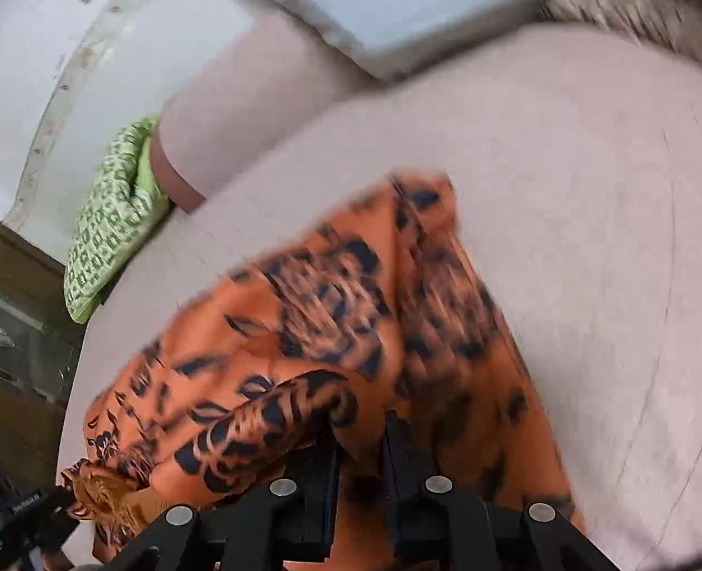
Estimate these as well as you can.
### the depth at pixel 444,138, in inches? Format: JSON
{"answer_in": 10.1}

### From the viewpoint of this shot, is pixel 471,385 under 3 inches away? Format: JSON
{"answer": false}

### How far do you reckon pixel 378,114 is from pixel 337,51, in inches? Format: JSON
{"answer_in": 7.7}

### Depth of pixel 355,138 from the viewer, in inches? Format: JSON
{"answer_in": 13.9}

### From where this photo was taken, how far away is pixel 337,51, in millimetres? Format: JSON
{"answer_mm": 442}

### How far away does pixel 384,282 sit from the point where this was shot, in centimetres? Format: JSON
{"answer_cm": 16.3}

